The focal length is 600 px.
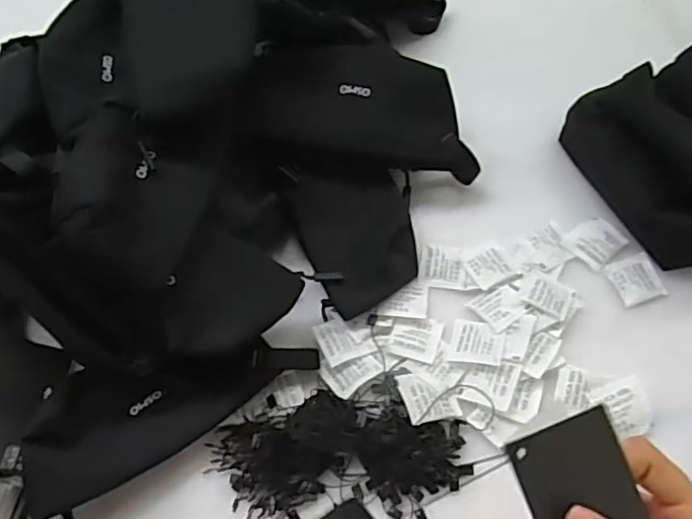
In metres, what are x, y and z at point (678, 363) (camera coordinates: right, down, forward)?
(0.260, 0.081, 0.468)

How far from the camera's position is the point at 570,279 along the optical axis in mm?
508

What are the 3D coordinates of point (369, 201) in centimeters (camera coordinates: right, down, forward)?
(2.1, -5.2, 53.0)

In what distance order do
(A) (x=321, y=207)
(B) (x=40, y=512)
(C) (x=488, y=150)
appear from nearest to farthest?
(B) (x=40, y=512) → (A) (x=321, y=207) → (C) (x=488, y=150)

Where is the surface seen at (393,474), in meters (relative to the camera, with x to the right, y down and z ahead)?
(0.035, 0.157, 0.435)

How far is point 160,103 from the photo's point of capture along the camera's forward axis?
452 mm

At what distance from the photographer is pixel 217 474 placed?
17.51 inches

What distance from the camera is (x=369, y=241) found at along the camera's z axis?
50.0 cm

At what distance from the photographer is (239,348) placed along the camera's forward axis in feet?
1.472

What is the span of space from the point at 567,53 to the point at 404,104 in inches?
9.62

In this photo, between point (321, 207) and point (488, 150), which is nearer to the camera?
point (321, 207)

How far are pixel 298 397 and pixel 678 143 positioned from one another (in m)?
0.361

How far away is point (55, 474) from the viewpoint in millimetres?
420

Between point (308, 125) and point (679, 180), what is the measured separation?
0.309 metres

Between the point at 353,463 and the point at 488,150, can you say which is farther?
the point at 488,150

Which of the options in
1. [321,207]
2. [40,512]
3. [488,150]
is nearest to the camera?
[40,512]

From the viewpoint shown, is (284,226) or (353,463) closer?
(353,463)

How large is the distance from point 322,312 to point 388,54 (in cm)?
23.0

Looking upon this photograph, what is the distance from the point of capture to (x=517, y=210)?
1.758 feet

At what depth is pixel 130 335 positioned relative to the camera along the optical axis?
1.379 ft

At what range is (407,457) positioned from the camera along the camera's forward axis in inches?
17.28

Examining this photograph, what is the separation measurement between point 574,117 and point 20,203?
0.469 m

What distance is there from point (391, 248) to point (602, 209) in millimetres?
194
